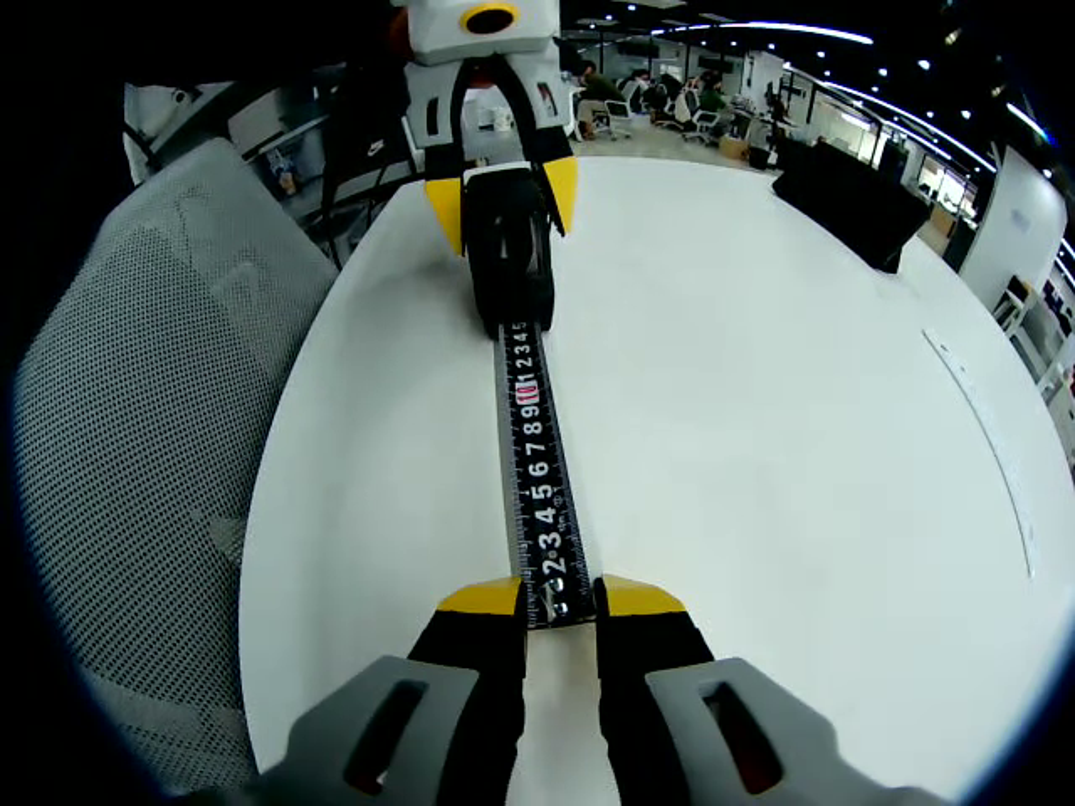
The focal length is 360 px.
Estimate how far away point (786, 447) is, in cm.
15.5
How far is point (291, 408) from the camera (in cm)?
18.2
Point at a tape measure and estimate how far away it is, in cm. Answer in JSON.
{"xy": [555, 571], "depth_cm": 11.7}
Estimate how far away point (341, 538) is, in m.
0.136
